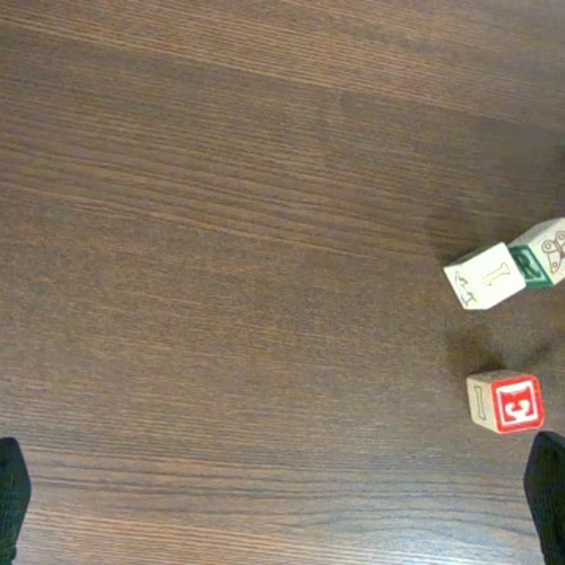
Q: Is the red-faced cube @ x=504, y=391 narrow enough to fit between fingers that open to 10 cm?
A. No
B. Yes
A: B
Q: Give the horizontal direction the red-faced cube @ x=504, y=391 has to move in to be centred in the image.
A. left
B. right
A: A
